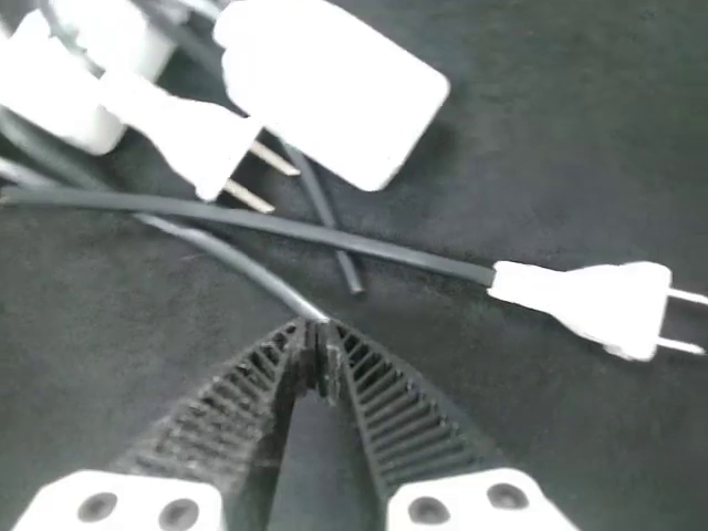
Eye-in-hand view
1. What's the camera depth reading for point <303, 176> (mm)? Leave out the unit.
140
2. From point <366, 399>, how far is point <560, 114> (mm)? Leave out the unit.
94
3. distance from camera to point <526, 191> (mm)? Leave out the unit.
137
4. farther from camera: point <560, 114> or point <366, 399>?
point <560, 114>
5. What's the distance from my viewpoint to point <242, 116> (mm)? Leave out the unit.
142
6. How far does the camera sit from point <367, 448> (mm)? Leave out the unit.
87
